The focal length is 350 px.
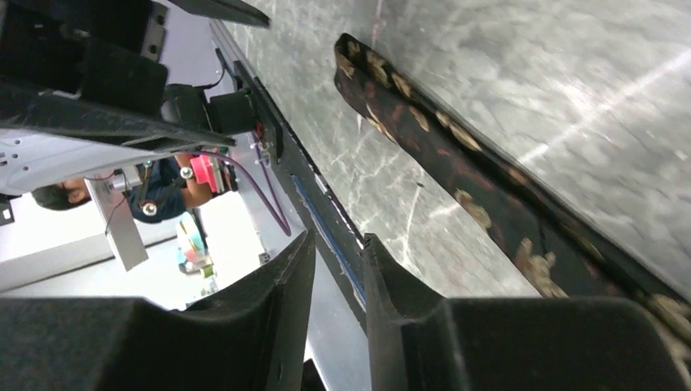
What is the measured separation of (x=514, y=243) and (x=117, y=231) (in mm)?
1018

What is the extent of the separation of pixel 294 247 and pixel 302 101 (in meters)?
0.29

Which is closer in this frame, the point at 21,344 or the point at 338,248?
the point at 21,344

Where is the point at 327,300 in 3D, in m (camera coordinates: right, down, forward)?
(-0.037, 0.157, 0.522)

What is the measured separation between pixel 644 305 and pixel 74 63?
296 millimetres

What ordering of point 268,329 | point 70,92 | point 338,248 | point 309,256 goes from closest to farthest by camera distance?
1. point 268,329
2. point 309,256
3. point 70,92
4. point 338,248

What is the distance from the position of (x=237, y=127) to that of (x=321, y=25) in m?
0.28

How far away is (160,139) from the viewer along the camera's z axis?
24.0cm

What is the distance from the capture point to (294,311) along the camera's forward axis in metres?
0.09

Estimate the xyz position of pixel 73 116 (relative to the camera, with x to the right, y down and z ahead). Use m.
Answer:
(-0.146, -0.040, 0.183)

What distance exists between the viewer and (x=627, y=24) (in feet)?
0.36

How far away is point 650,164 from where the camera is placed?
4.57 inches

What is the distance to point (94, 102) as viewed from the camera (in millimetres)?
204

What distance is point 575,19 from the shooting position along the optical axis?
123 millimetres

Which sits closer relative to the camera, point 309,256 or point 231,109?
point 309,256

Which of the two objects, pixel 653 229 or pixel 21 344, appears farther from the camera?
pixel 653 229

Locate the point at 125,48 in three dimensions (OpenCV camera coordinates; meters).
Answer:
(-0.141, -0.091, 0.218)

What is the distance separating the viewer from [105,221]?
0.87 m

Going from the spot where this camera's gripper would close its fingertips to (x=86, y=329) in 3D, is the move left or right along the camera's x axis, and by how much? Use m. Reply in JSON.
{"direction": "left", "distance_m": 0.018}

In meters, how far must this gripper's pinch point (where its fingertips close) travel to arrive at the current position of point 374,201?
0.16

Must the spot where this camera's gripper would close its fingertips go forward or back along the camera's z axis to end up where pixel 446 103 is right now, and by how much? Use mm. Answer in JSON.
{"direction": "forward", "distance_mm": 43}

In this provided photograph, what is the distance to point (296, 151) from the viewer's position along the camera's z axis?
453mm

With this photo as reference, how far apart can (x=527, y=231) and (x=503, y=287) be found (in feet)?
0.18

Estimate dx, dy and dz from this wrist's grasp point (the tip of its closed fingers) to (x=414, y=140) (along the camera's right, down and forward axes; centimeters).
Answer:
(4.1, -4.9, 5.1)

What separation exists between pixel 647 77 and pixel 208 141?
202 mm

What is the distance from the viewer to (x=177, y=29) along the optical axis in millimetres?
682

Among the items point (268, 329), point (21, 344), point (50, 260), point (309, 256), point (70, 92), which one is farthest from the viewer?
point (50, 260)
